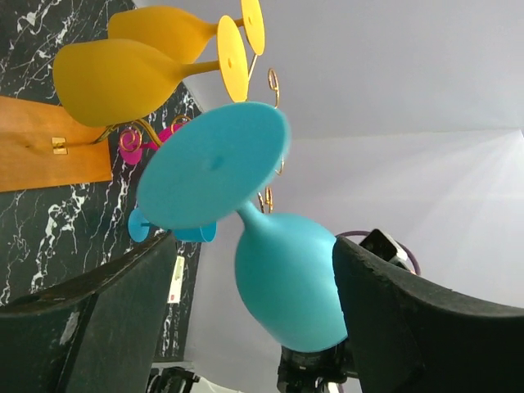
Would a 30 mm advance of the TCP along its approach vector fall short of the disc at pixel column 211, row 167? Write 1 for yes and 0 for no.
Answer:
0
Relative to where the hand is now, is the disc at pixel column 211, row 167 left or right?
Answer:
Left.
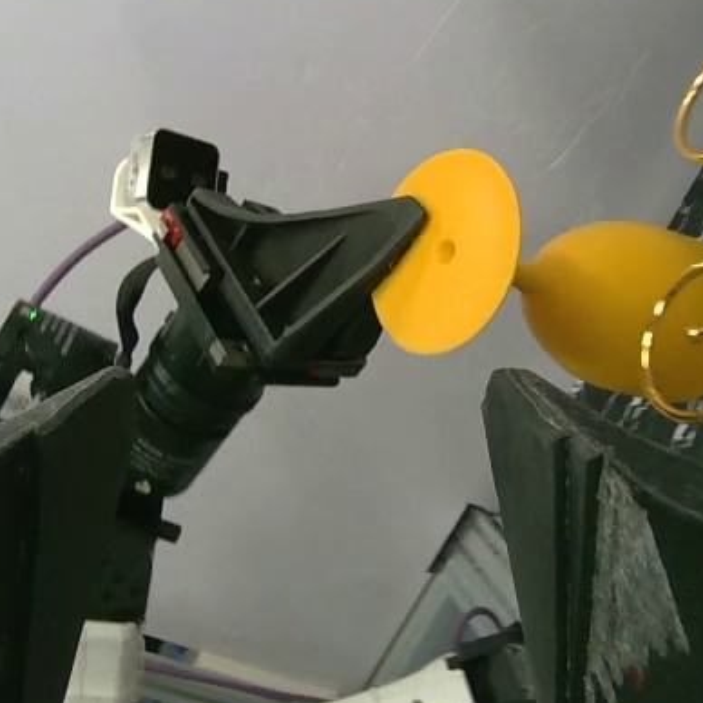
Would a 60 mm advance of the TCP along its approach vector fall short of the disc at pixel column 446, row 288? Write 1 for yes and 0 for no.
Answer:
1
Relative to where the hand is now, is the disc at pixel column 446, row 288 left or right?
Answer:
Right.
